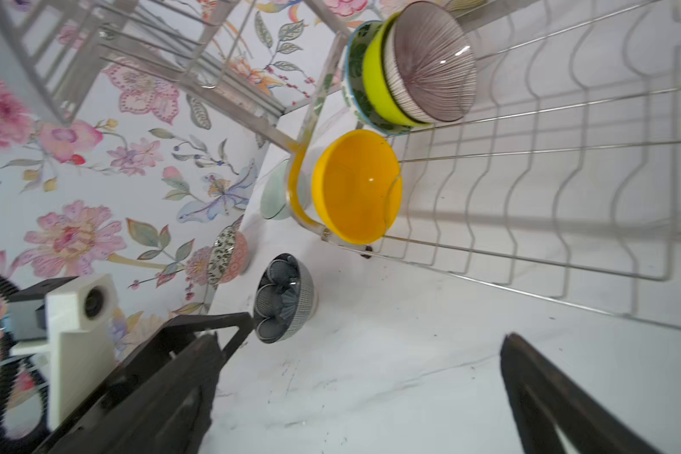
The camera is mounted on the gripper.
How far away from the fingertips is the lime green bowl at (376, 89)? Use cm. 24 centimeters
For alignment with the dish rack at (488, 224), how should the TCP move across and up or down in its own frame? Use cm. right by 14 centimeters, down by 8 centimeters
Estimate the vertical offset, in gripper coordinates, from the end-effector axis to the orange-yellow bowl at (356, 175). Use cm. down by 4 centimeters
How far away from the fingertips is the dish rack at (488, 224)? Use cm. 24 centimeters
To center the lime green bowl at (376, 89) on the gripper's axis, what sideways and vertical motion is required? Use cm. right by 2 centimeters, up by 4 centimeters
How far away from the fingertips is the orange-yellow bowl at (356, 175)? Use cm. 23 centimeters
